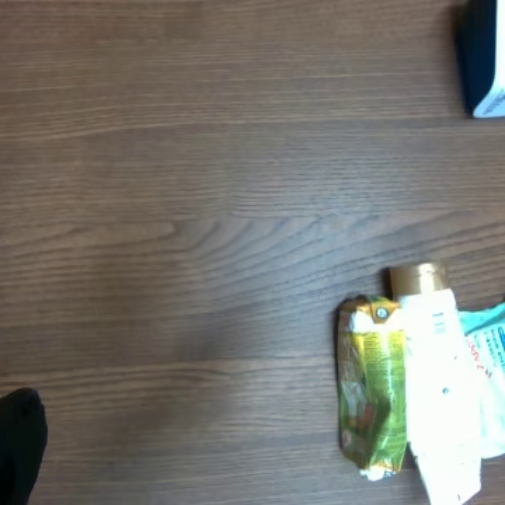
Question: What lateral offset separates the green packet @ (369, 328) from the gripper's fingertips? Tell me briefly.
Answer: Approximately 7.4 centimeters to the right.

Question: Given the gripper's current pointing direction, how far ahead of the fingertips is the green packet @ (369, 328)? Tell me briefly.
Answer: 22.8 centimeters in the pointing direction.

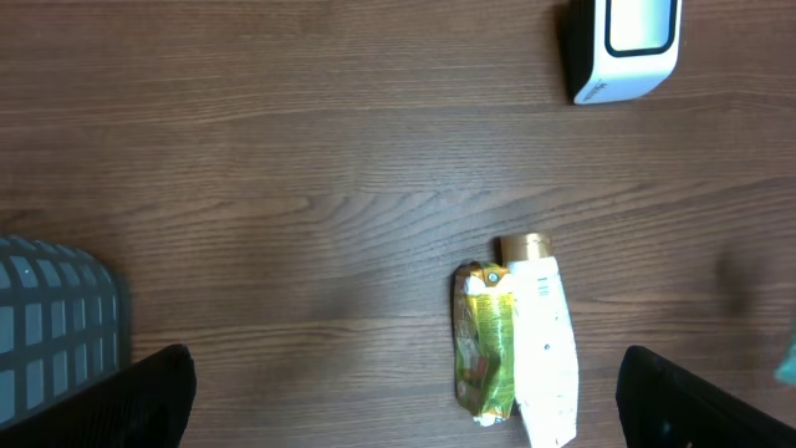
Question: What lateral offset separates the grey basket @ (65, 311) from the gripper's fingertips? Tell me briefly.
Answer: Approximately 23.5 centimeters to the left.

Question: Given the gripper's current pointing direction, how far ahead of the fingertips is the grey basket? Tell me briefly.
Answer: 15.4 centimeters in the pointing direction.

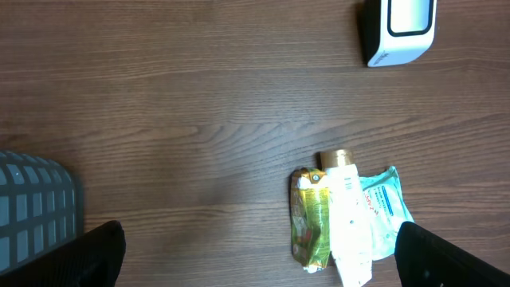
Question: What lateral offset separates the grey basket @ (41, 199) from the gripper's fingertips? Tell me briefly.
Answer: Approximately 23.5 centimeters to the left.

Question: Given the gripper's current pointing direction, how far ahead of the fingertips is the grey basket? Tell me briefly.
Answer: 15.4 centimeters in the pointing direction.

